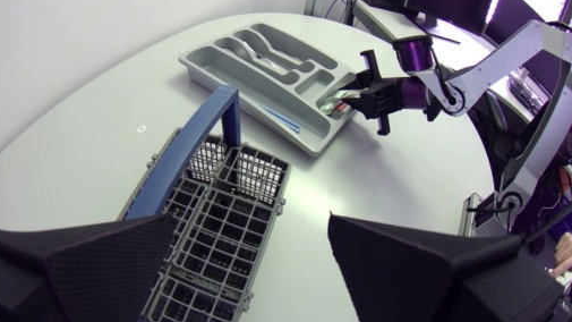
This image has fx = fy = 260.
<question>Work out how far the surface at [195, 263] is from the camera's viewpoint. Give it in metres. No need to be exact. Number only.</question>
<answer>0.22</answer>
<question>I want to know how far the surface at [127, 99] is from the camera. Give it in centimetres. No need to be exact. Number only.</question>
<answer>47</answer>
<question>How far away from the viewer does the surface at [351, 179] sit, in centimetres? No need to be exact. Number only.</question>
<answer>44</answer>
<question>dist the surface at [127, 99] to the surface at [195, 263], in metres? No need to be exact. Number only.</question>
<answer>0.43</answer>
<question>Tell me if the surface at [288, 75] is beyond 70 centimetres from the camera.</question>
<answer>No.</answer>
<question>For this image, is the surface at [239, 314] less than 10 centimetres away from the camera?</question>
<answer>No.</answer>
